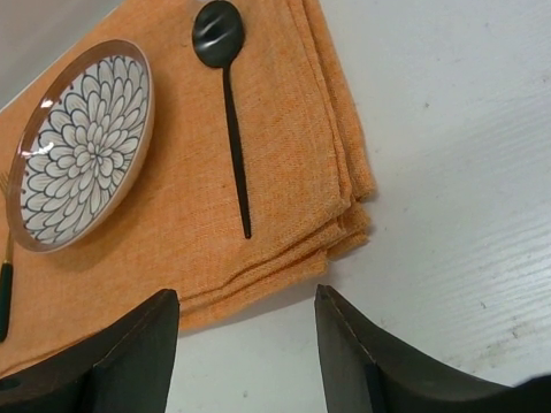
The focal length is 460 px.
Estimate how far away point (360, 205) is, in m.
0.256
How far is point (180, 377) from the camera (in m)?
0.309
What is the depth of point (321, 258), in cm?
25.2
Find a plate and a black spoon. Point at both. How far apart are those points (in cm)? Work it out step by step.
Plate: pixel (79, 158), depth ≈ 43.9 cm
Black spoon: pixel (217, 35), depth ≈ 35.4 cm
Gap across the image ≈ 16.4 cm
Depth gap = 43.9 − 35.4 = 8.5 cm
Straight-line distance = √(gap across the image² + depth gap²) = √(16.4² + 8.5²) = 18.5 cm
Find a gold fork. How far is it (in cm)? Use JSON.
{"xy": [0, 319], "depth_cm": 43.4}
